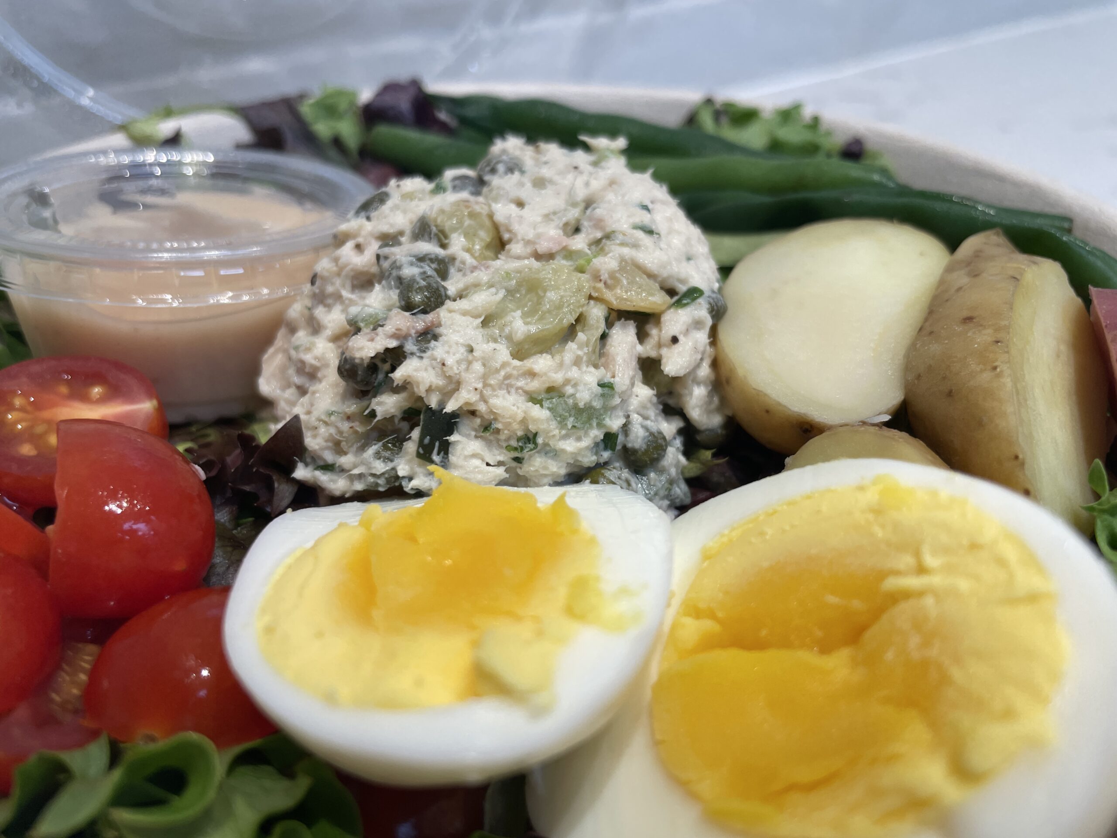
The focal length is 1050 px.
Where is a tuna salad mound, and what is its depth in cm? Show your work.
Location: (505, 333)
Opposite edges: (260, 380), (716, 293)
Apparent size = √((716 - 260)² + (380 - 293)²) = 464 px
True size ≈ 6.4 cm
Depth = focal length · true size / apparent size = 1050 · 6.4 / 464 = 14.5 cm
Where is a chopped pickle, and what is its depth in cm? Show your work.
Location: (536, 305)
Opposite edges: (501, 336), (577, 272)
Apparent size = √((577 - 501)² + (336 - 272)²) = 99 px
True size ≈ 1.3 cm
Depth = focal length · true size / apparent size = 1050 · 1.3 / 99 = 13.8 cm
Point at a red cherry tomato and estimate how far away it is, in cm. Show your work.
Location: (125, 520)
Opposite edges: (116, 424), (132, 616)
Apparent size = √((132 - 116)² + (616 - 424)²) = 193 px
True size ≈ 2.4 cm
Depth = focal length · true size / apparent size = 1050 · 2.4 / 193 = 13.1 cm
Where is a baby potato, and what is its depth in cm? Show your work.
Location: (1010, 376)
Opposite edges: (970, 237), (1079, 527)
Apparent size = √((1079 - 970)² + (527 - 237)²) = 310 px
True size ≈ 4.0 cm
Depth = focal length · true size / apparent size = 1050 · 4.0 / 310 = 13.5 cm
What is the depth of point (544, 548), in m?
0.111
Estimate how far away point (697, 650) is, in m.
0.113
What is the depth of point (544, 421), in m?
0.136
